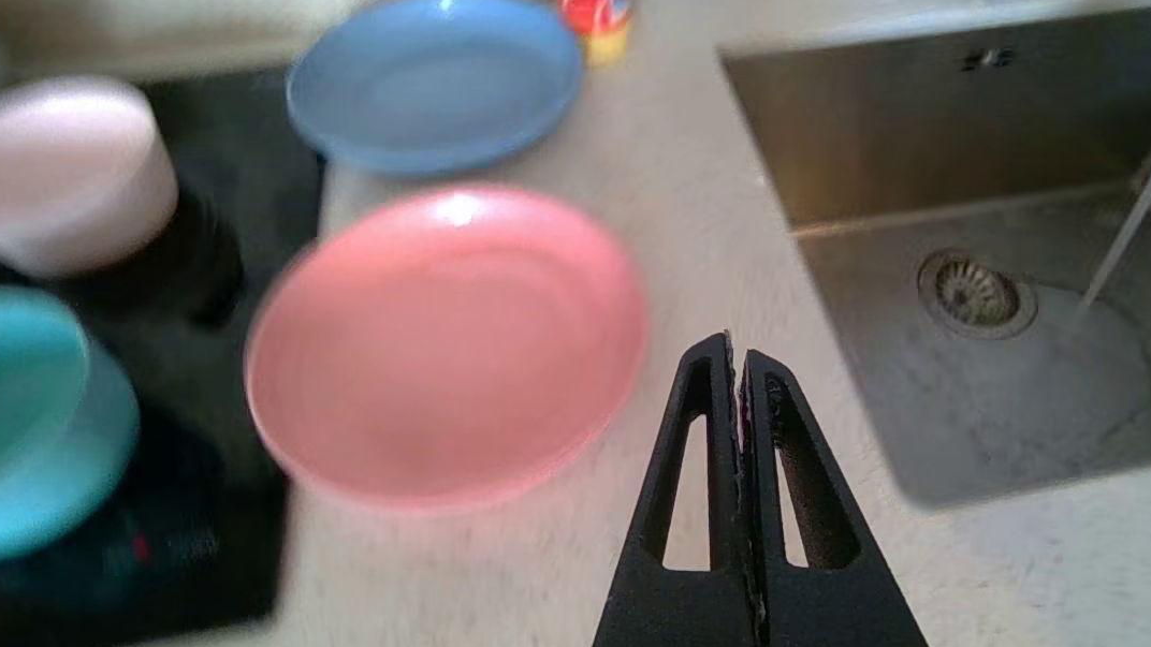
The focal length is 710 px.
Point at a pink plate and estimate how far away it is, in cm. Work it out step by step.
Pixel: (446, 340)
Edges: (246, 362), (646, 333)
Size in pixels = sqrt((646 - 246)**2 + (362 - 333)**2) = 401 px
Actual size ~ 20.1 cm
Depth = focal length * actual size / size in pixels = 710 * 20.1 / 401 = 35.6 cm
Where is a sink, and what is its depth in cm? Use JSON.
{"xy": [1059, 415], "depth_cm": 61.8}
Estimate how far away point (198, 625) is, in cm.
31.3
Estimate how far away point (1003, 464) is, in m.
0.590
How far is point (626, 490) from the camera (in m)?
0.348
